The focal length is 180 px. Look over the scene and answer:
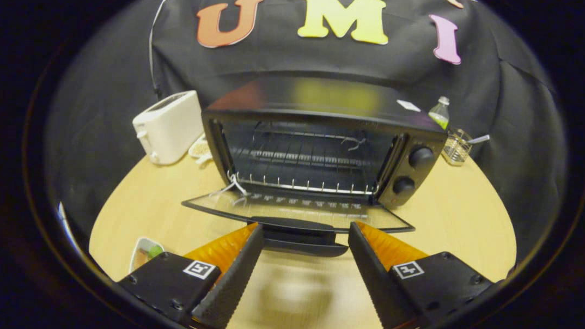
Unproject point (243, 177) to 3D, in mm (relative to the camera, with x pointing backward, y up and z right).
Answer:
(-316, -29, -92)

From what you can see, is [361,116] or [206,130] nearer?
[361,116]

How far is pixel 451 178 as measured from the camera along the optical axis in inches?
12.53

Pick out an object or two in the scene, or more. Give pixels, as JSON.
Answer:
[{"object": "counter", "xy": [456, 220]}]

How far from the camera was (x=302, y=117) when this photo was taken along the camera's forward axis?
7.21 inches

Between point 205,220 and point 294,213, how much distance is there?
0.545 feet

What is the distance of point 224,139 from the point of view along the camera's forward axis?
0.246m

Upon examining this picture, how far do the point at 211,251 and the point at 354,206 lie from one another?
0.251 metres

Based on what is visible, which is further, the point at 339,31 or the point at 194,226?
the point at 339,31

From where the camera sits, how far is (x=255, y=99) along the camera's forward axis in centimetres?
22.0

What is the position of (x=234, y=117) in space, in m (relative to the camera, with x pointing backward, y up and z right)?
(-0.199, 0.065, -0.072)

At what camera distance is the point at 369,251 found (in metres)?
0.091

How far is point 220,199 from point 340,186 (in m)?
0.225

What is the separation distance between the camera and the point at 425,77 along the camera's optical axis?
0.478m

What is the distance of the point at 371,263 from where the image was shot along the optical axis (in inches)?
3.21

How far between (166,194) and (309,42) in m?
0.711

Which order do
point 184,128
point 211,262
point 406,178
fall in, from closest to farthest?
point 211,262, point 406,178, point 184,128

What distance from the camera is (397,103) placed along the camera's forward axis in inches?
8.86
